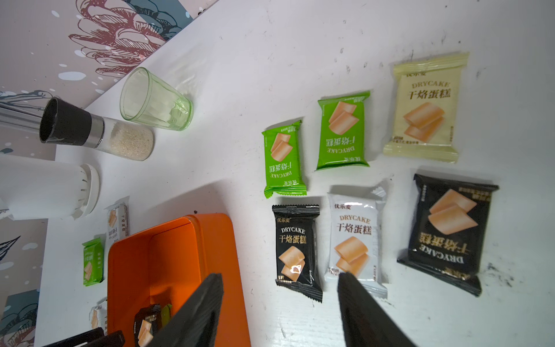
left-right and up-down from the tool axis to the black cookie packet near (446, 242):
Right 13.2 centimeters; down 2.7 centimeters
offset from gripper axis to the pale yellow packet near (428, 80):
Right 13.3 centimeters; up 7.9 centimeters
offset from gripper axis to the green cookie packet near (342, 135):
Right 6.5 centimeters; up 3.0 centimeters
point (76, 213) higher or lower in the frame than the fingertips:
Higher
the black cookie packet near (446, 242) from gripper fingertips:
14.4 centimeters
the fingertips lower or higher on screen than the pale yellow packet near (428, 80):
Lower
